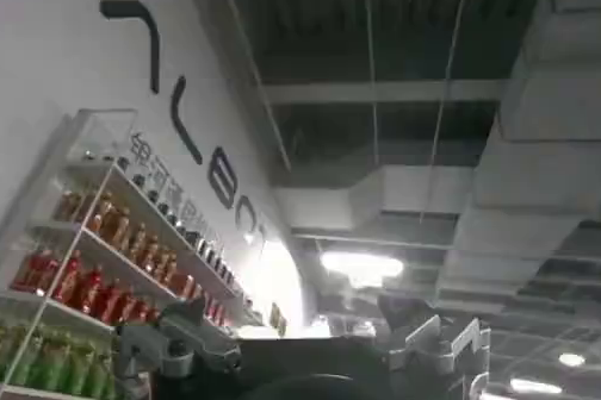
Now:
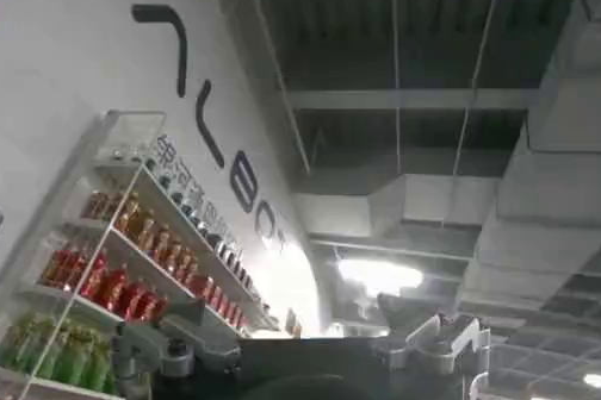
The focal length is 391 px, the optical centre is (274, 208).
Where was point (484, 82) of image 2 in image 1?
[457, 74]
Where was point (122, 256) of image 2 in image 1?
[96, 257]
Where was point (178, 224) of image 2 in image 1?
[155, 223]
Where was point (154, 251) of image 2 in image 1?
[130, 251]
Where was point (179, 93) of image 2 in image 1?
[153, 90]
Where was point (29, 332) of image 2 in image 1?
[0, 339]
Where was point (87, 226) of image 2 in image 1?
[59, 228]
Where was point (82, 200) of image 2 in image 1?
[54, 202]
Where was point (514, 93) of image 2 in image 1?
[486, 83]
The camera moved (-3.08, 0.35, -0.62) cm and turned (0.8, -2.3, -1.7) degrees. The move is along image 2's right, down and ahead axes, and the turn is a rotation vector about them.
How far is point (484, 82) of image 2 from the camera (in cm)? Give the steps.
Same point in image 1: (457, 74)
Lens distortion: small
Without the rotation = (457, 74) rotated by (-0.8, 2.3, 1.7) degrees = (480, 83)
Disparity in x = 480 − 484 = -4 px, too small to triangulate
Depth ≈ 242.5 cm
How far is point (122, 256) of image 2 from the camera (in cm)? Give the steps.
Same point in image 1: (96, 257)
Lens distortion: small
Without the rotation = (96, 257) rotated by (-0.8, 2.3, 1.7) degrees = (113, 257)
Disparity in x = 113 − 122 = -9 px, too small to triangulate
Depth ≈ 156.6 cm
